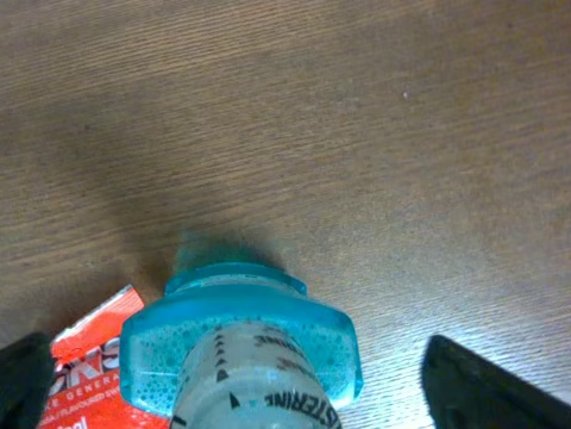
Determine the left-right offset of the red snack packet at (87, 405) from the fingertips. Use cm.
7.7 centimetres left
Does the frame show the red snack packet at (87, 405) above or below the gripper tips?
below
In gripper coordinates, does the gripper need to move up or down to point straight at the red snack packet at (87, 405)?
down
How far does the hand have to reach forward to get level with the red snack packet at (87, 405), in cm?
6.7 centimetres
